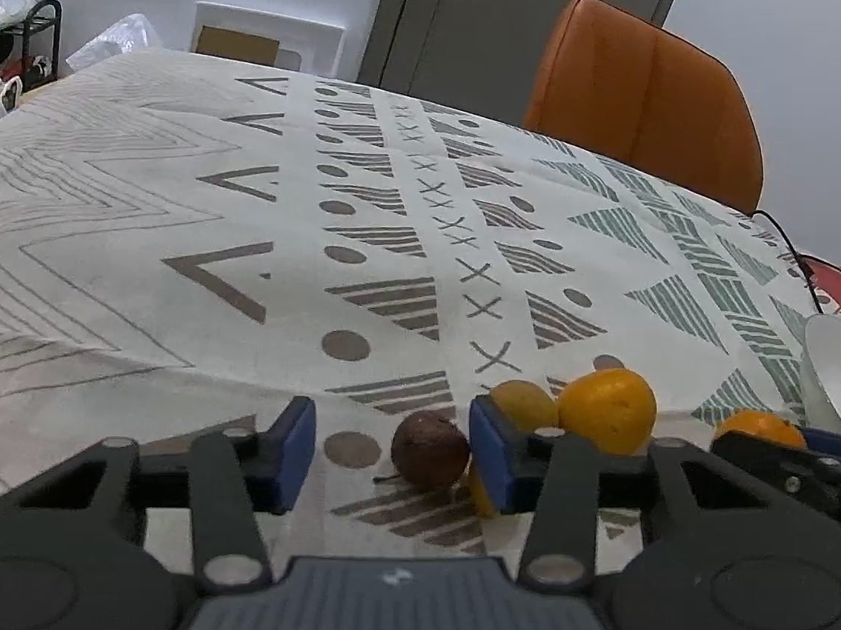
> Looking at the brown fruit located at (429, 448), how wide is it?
25 millimeters
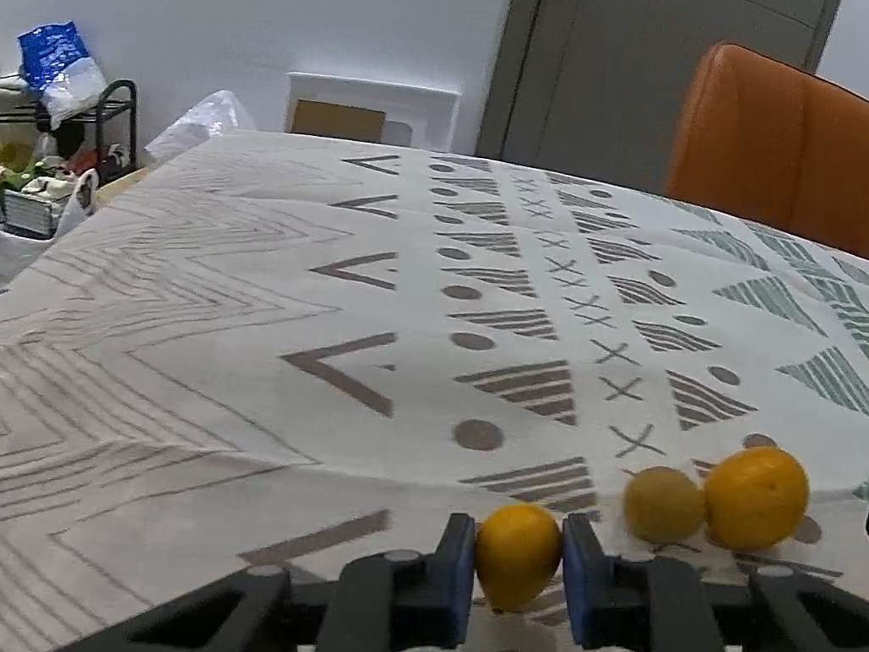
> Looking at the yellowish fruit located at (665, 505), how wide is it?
27 millimeters
